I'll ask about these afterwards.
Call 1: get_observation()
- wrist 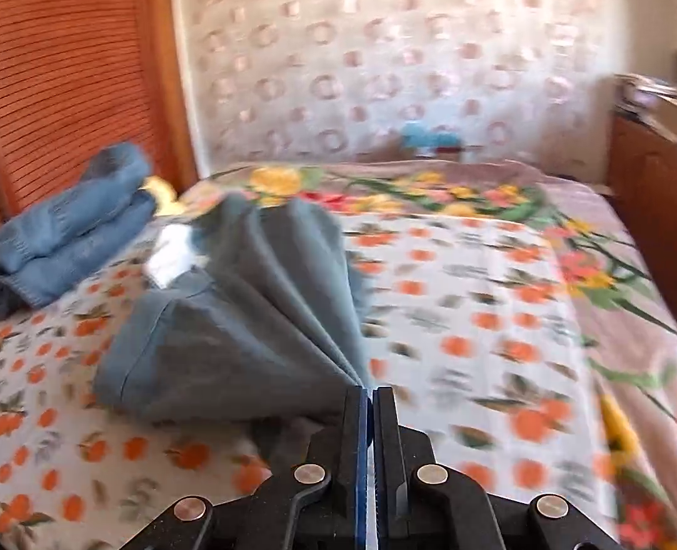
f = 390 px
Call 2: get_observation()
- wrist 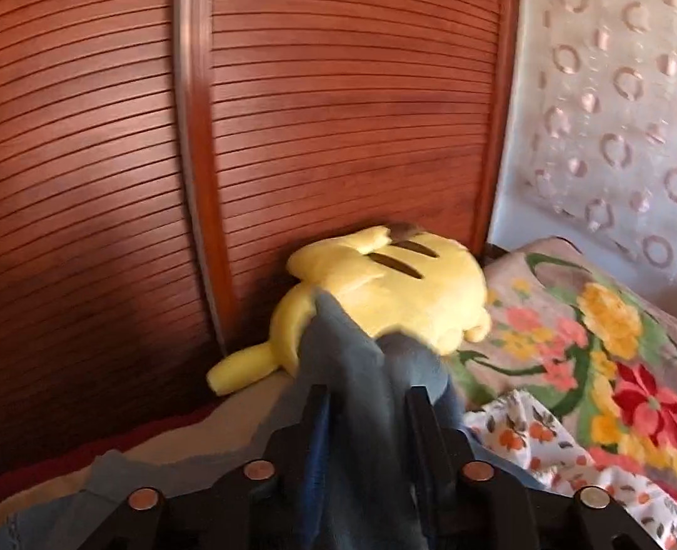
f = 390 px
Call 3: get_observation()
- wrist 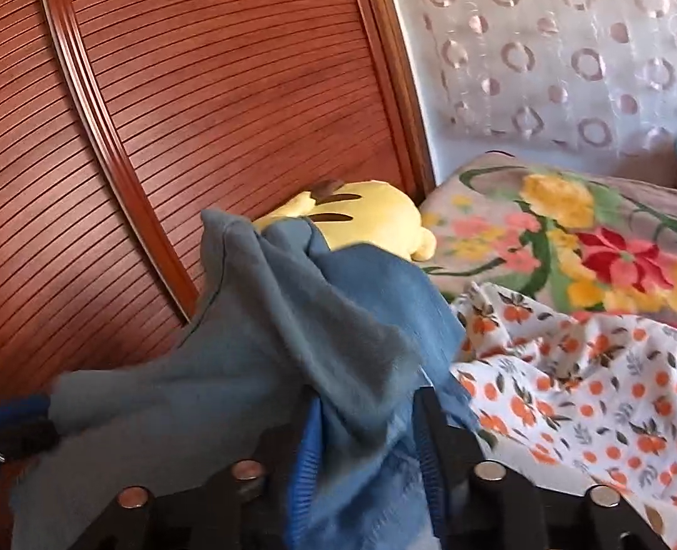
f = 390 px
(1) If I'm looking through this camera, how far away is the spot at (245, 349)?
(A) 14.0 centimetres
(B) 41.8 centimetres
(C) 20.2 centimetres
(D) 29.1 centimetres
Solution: A
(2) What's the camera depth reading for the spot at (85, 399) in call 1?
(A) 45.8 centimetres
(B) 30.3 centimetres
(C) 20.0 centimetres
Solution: B
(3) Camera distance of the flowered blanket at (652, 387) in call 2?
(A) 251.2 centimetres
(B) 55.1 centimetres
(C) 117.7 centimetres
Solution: B
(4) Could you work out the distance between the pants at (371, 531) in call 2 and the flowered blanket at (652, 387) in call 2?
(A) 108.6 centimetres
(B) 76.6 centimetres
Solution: B
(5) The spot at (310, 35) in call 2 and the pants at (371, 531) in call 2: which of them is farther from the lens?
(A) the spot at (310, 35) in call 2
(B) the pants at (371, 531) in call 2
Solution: A
